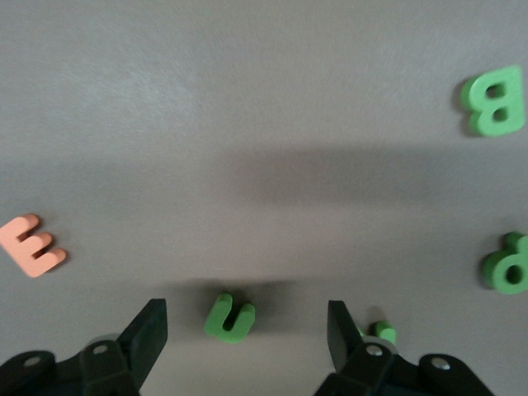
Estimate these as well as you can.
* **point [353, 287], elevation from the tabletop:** 0 mm
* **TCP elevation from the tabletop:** 20 mm
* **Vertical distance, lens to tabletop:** 167 mm
